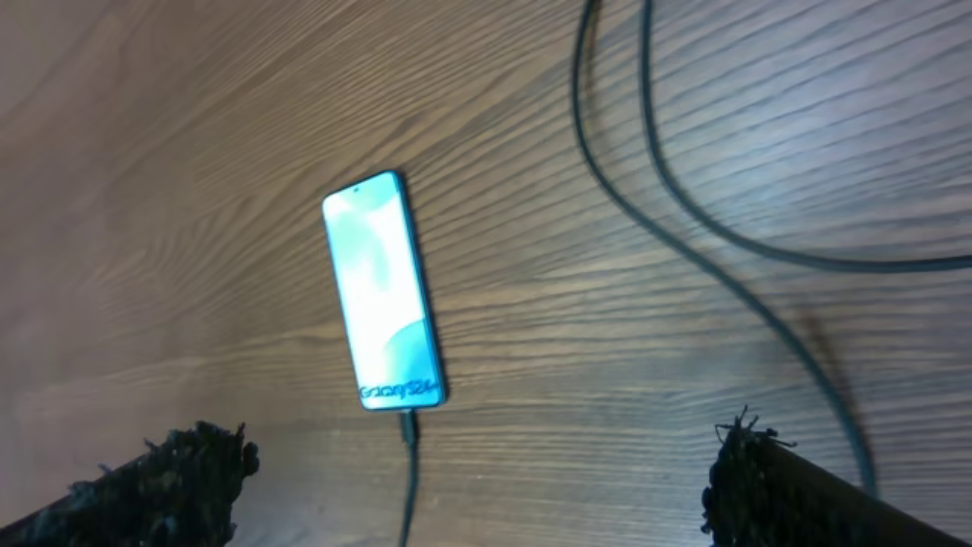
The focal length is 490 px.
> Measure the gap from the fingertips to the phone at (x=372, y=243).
Close to 25.8 centimeters.
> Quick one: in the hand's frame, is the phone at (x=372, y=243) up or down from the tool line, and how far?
Move the gripper 5.2 centimeters down.
